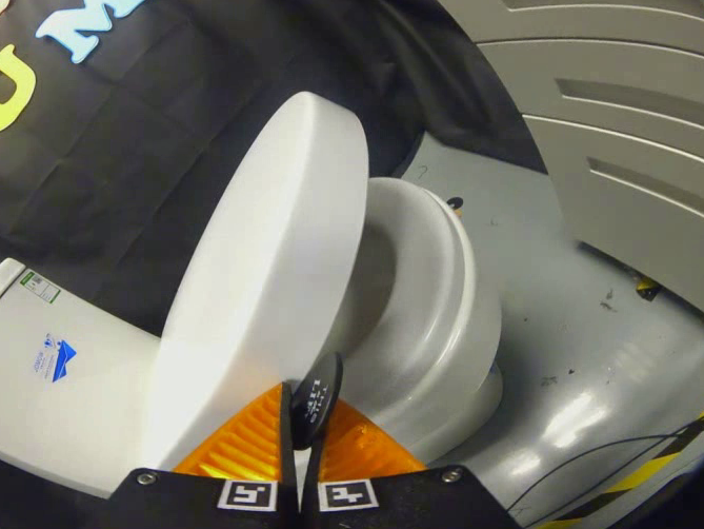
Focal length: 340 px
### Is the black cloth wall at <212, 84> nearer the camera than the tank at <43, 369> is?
No.

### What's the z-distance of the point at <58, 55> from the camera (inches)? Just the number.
22.4

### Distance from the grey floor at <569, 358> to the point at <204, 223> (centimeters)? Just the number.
97.0

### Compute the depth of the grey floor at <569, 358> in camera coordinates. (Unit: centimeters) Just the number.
42.8

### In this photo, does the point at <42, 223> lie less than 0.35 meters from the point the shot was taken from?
No.

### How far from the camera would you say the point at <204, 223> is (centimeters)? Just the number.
94.3

